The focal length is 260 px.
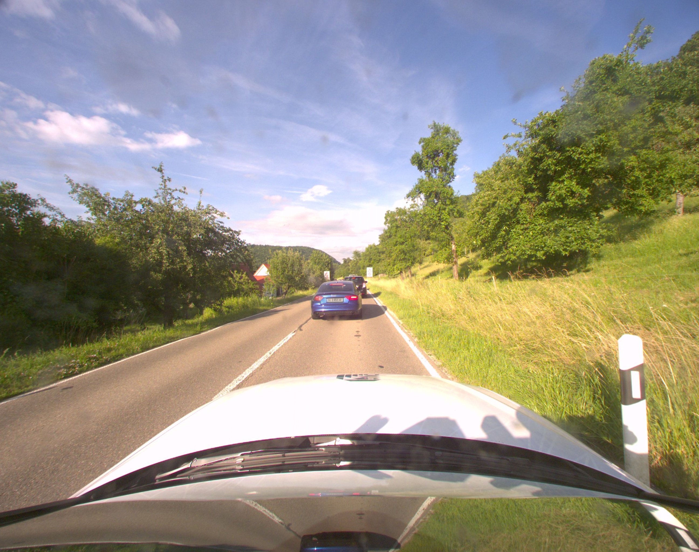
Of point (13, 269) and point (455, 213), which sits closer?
point (13, 269)

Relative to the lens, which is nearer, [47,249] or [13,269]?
[13,269]

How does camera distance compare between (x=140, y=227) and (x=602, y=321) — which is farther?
(x=140, y=227)

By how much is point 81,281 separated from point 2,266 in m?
2.02

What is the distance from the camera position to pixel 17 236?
6.36 metres

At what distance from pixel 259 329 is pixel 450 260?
1205 centimetres

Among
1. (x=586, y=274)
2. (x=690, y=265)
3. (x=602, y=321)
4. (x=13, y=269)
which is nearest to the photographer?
(x=602, y=321)

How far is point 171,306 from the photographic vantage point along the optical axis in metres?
12.6

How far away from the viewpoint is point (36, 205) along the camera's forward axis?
6.79 meters

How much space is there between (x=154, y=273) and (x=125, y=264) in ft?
3.76

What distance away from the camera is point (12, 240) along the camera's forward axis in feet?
20.6

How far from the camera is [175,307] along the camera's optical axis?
472 inches

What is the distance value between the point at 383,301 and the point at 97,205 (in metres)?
13.2

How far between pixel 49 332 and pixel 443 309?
10.5 metres

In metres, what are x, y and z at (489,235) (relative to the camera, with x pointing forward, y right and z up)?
(11.89, 6.15, 1.72)

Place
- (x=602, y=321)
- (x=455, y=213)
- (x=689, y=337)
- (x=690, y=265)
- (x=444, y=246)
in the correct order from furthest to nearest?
(x=444, y=246), (x=455, y=213), (x=690, y=265), (x=602, y=321), (x=689, y=337)

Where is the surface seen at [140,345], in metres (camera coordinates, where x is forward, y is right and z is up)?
(6.16, -5.03, -1.64)

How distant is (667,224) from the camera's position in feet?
38.8

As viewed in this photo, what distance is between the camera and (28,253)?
6649mm

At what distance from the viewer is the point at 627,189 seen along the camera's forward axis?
978 cm

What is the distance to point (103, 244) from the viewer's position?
9.80 m

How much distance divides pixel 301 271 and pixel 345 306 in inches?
1032

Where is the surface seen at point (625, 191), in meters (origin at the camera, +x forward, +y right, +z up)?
(9.47, 9.81, 2.97)
